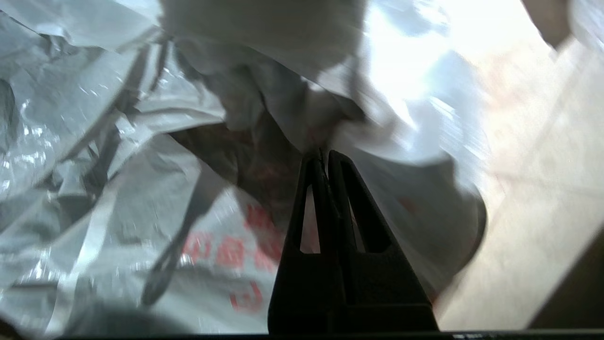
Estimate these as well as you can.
distance from camera to point [534, 95] (metres): 0.390
point [589, 161] / point [561, 312] distance (metres): 0.320
point [483, 233] z-depth (metres): 0.477
Distance (point [484, 258], point [581, 210]) (metres): 0.160
depth gap point [561, 312] vs point [581, 210] (metres): 0.096
